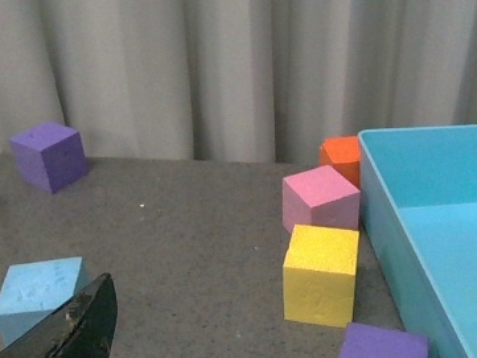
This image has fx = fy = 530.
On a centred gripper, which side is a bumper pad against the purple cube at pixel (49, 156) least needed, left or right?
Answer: Right.
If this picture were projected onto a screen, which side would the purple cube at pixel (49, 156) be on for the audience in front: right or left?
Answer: Left.
